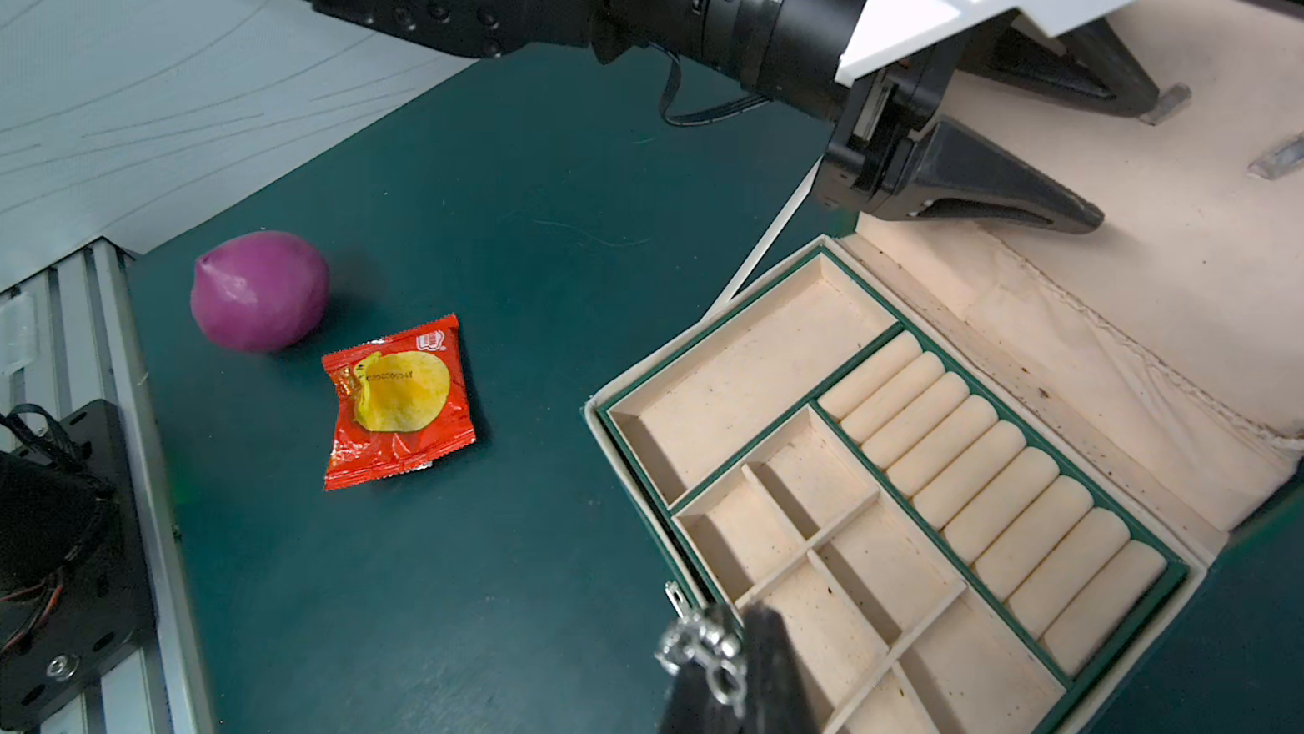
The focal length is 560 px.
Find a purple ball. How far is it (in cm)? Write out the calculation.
Location: (261, 283)
Endpoints: (253, 351), (266, 231)
Size in pixels = √((266 − 253)² + (351 − 231)²) = 121 px
True size ≈ 8.0 cm
Distance from the camera = focal length × true size ÷ size in pixels = 560 × 8.0 ÷ 121 = 37.0 cm
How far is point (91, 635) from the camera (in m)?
0.309
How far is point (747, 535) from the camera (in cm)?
27.0
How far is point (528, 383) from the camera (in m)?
0.383
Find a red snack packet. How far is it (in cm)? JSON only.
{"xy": [400, 376], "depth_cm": 37.1}
